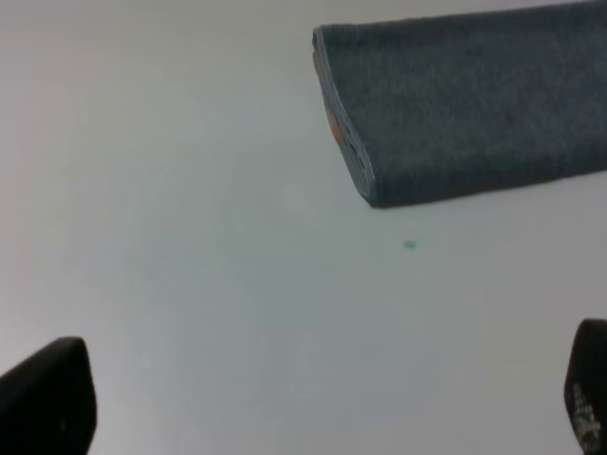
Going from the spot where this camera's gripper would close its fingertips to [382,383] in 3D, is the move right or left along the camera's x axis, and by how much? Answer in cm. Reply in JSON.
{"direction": "right", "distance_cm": 4.4}

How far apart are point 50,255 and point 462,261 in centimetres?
29.4

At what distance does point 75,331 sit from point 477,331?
0.266m

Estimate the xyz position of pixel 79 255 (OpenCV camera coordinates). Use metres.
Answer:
(-0.159, 0.017, 0.401)

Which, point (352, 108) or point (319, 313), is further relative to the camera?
point (352, 108)

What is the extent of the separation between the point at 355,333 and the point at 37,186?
0.849 ft

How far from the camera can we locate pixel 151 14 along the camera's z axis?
0.567 m

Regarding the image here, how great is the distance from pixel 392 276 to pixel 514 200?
0.433 ft

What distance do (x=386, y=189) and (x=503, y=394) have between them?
166mm

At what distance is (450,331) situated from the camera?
0.396m

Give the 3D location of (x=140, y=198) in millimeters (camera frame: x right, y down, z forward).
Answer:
(-127, -24, 435)

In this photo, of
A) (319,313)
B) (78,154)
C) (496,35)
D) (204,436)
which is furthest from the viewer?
(496,35)

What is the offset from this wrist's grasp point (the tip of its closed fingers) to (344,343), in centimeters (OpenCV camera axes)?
(2.1, 4.5, 25.8)

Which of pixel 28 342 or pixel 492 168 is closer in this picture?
pixel 28 342

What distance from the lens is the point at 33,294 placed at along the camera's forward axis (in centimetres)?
38.1

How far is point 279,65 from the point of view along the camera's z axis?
54.1 cm

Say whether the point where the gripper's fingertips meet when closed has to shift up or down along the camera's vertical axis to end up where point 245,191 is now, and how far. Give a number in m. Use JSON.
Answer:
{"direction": "up", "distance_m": 0.061}

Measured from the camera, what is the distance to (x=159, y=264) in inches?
15.86

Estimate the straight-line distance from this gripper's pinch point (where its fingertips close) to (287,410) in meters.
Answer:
0.242

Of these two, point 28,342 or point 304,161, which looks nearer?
point 28,342

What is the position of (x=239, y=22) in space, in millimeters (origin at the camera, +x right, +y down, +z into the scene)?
(-69, -207, 575)

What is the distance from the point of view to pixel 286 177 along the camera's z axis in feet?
1.514

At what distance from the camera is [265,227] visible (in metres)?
0.431

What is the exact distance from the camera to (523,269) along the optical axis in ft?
1.414

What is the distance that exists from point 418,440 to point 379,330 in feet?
0.242

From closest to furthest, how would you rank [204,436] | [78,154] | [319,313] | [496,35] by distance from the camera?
[204,436]
[319,313]
[78,154]
[496,35]

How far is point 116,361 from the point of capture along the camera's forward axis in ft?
0.352
